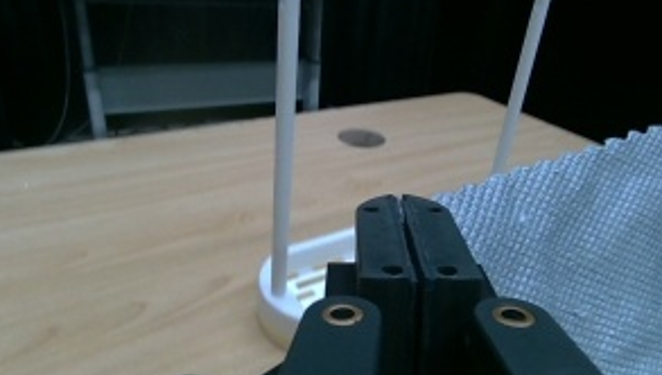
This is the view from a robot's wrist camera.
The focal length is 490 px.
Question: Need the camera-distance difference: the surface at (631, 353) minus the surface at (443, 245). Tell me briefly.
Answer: Around 0.085 metres, I think.

